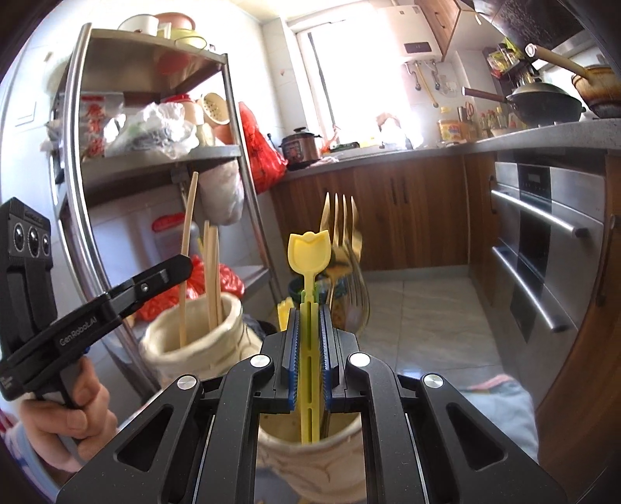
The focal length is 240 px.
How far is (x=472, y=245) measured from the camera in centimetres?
112.4

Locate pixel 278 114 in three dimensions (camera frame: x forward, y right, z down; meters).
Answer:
(1.693, -0.261, -1.157)

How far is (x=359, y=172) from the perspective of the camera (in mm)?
1290

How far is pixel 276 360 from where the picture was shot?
3.21 inches

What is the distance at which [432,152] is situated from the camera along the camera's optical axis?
3.578ft

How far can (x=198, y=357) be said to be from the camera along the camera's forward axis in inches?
4.54

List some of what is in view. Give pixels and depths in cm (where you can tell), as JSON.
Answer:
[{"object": "shelf package", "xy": [92, 124]}, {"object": "yellow tulip-topped utensil", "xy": [309, 252], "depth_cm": 13.5}]

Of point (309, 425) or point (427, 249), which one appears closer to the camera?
point (309, 425)

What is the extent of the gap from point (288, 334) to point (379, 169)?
1322mm

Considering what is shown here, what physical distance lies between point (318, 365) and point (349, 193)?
1339 millimetres

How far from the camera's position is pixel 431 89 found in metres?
1.31

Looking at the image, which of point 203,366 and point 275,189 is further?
point 275,189

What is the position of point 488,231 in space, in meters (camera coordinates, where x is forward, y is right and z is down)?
(0.829, 0.775, -0.110)

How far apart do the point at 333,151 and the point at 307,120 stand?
34.5cm

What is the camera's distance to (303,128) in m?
1.51

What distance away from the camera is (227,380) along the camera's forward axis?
0.216 feet

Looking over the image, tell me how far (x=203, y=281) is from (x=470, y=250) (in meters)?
1.36

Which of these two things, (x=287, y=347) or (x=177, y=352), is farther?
(x=177, y=352)
